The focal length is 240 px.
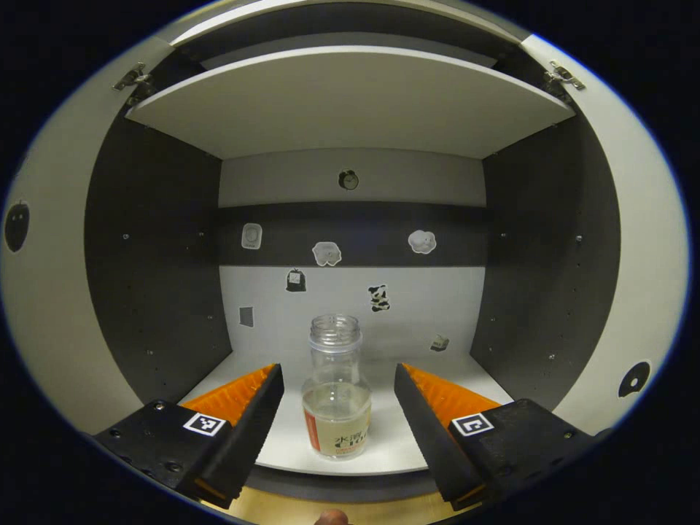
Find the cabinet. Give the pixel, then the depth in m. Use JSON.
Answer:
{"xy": [152, 256], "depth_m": 0.209}

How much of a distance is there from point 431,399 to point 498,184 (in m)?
0.362

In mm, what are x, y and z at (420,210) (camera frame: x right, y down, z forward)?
(113, -94, 352)

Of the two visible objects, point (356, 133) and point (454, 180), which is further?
point (454, 180)

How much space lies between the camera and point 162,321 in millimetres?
217

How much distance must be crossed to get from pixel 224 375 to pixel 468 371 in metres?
0.427

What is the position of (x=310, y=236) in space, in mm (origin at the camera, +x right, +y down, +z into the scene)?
(-62, -47, 362)

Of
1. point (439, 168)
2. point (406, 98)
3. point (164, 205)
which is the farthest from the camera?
point (439, 168)

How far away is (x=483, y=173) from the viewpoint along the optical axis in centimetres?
34.0

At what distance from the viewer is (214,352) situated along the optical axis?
33.2 centimetres

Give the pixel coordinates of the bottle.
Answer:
(335, 397)

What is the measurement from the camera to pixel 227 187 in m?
0.354

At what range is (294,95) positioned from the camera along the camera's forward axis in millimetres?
184

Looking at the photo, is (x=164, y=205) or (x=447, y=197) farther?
(x=447, y=197)

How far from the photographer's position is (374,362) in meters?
0.384

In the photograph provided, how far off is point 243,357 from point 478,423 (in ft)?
1.428

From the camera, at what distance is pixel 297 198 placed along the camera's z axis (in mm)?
355

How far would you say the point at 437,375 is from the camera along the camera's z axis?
0.339 meters

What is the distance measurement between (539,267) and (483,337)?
18.7cm
